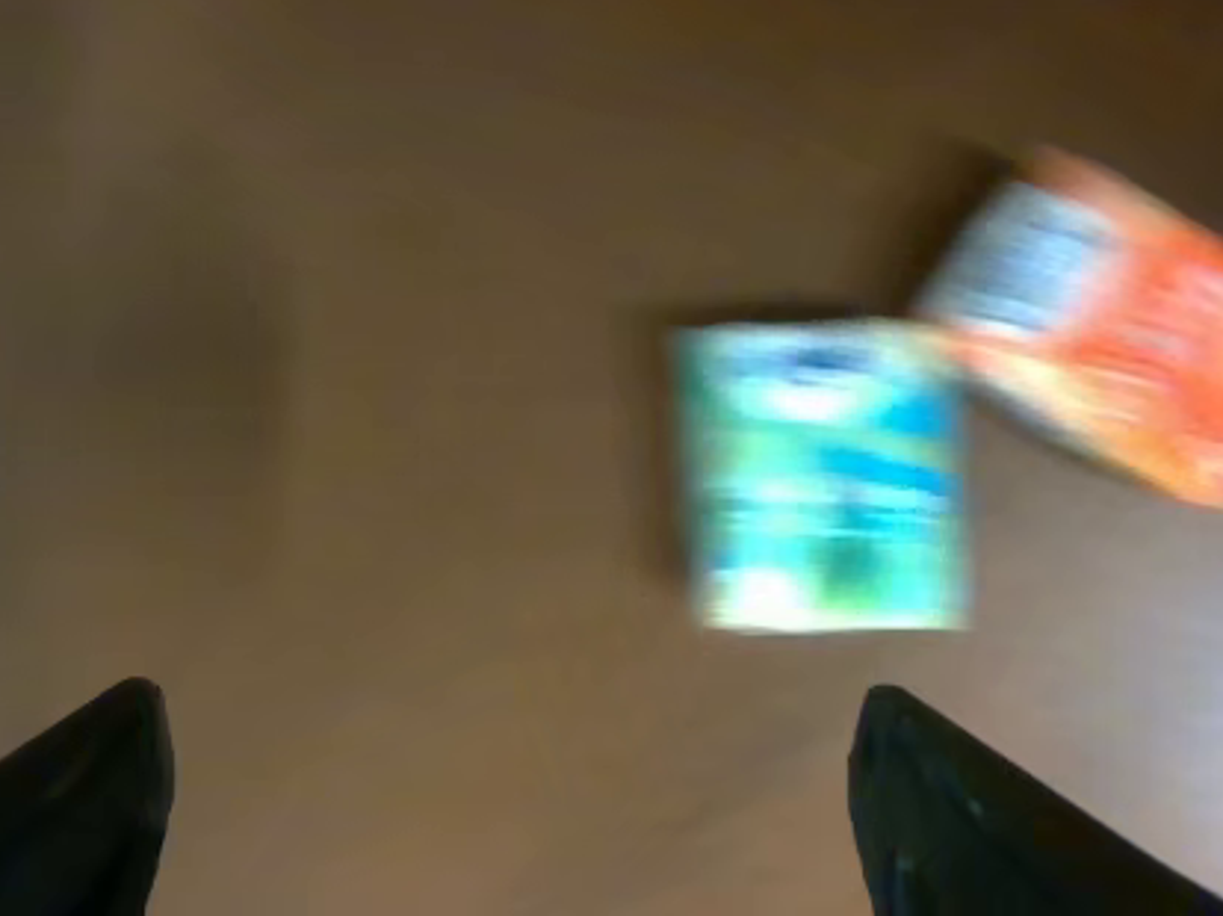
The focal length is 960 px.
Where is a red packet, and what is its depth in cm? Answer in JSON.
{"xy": [1159, 353], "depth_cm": 22.5}
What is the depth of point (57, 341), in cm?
29.5
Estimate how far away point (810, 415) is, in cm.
24.4
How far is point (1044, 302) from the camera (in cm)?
23.0
